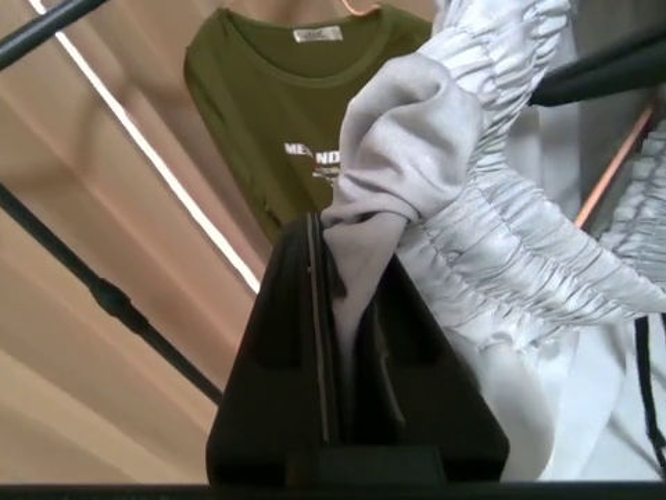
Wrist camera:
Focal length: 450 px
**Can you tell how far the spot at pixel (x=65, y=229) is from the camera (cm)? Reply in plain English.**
It's about 70.5 cm away.

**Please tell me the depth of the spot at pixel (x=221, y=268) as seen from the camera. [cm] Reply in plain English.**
The camera is 87.0 cm from the spot at pixel (x=221, y=268).

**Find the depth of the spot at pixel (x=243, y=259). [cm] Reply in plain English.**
About 88.2 cm from the camera.

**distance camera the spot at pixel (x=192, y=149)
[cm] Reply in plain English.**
I'd say 74.5 cm.

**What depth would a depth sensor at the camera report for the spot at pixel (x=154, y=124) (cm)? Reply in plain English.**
The depth is 67.8 cm.

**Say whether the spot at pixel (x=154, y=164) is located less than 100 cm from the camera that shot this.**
Yes.

